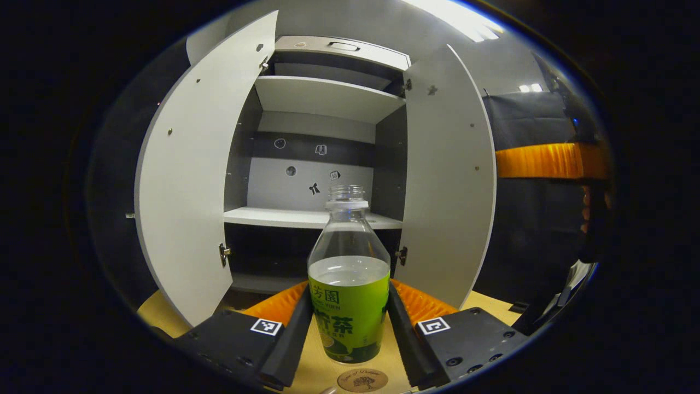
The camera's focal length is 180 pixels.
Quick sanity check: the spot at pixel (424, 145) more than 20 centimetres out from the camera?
Yep.

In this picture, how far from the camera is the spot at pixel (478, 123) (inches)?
Estimated at 9.2 inches.

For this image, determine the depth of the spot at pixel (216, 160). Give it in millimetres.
Approximately 289 millimetres.

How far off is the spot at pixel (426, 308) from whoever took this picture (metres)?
It's roughly 0.083 metres from the lens.

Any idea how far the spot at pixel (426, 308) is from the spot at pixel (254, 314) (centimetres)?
Around 10.9 centimetres.

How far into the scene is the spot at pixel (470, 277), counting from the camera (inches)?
I'd estimate 9.5 inches.

